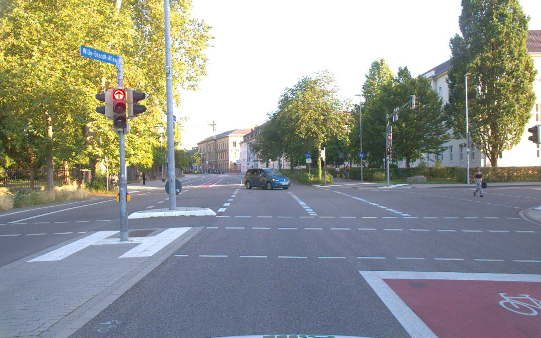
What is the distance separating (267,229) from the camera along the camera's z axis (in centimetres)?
1162

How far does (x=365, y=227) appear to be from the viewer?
1223 cm

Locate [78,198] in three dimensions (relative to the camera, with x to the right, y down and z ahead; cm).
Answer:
(-1213, 191, 2807)

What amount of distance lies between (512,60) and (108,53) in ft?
125

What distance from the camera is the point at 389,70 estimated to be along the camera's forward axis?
54948 mm

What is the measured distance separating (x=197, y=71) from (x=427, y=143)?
74.8 ft

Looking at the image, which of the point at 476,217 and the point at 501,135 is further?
the point at 501,135

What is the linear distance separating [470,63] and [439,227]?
1293 inches

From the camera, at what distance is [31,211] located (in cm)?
1998

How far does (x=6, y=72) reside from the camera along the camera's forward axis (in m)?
24.0

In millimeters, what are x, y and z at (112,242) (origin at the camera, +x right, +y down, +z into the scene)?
(-3515, 1564, 9822)

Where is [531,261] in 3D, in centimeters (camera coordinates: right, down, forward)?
(442, 156, 784)

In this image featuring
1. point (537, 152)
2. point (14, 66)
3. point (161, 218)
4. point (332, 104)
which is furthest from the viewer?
point (537, 152)

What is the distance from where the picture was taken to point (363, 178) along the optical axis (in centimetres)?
4796

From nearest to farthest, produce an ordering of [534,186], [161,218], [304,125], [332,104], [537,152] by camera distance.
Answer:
[161,218]
[534,186]
[304,125]
[332,104]
[537,152]

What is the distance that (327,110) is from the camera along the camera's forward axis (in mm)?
43930

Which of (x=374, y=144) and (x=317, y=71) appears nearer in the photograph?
(x=317, y=71)

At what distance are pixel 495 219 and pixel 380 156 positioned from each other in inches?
1361

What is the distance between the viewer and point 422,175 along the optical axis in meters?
41.4

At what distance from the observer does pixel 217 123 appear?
41.7 meters

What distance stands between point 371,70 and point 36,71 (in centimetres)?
4165

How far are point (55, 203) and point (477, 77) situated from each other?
34.6 m

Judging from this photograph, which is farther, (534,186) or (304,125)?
(304,125)
